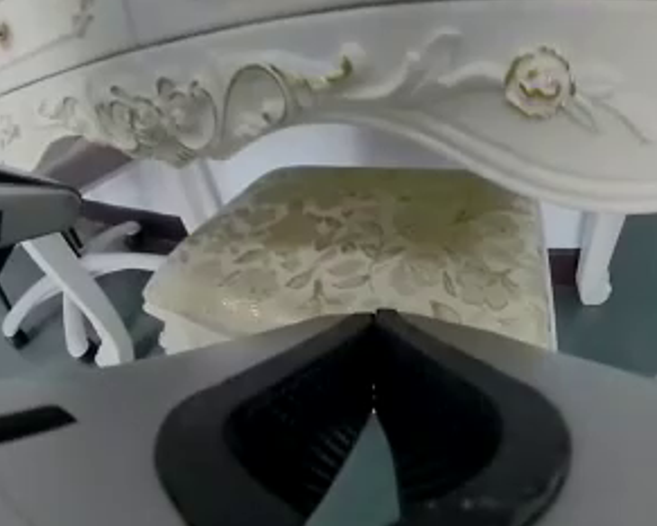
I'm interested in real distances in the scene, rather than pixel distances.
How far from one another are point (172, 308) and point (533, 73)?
31.1 cm

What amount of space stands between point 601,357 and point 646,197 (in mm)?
592

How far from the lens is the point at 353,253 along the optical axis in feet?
0.890

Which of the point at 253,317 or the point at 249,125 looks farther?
the point at 253,317

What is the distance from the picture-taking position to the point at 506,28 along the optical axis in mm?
94

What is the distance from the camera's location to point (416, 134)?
147 mm

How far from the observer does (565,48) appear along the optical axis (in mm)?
89

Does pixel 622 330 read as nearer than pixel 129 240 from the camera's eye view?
Yes

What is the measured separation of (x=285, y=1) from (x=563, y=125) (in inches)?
5.48

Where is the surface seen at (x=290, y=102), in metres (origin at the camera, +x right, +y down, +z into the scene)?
(-0.022, -0.081, 0.163)

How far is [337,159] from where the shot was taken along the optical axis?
0.667 metres

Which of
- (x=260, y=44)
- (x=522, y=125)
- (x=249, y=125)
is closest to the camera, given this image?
(x=522, y=125)

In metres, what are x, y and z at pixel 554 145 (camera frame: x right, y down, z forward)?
(0.094, -0.044, 0.117)

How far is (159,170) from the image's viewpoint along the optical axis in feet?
2.805

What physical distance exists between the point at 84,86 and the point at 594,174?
35.0 cm

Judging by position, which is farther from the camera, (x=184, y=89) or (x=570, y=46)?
(x=184, y=89)

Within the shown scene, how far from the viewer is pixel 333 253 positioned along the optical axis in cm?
27.7

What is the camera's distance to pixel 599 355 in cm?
54.3

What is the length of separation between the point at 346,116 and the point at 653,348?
0.730 meters

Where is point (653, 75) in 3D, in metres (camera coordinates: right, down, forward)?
(0.122, -0.060, 0.079)

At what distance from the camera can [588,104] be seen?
0.098 meters

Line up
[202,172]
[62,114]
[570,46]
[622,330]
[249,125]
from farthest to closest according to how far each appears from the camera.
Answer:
[202,172], [622,330], [62,114], [249,125], [570,46]

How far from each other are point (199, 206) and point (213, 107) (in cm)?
71.6
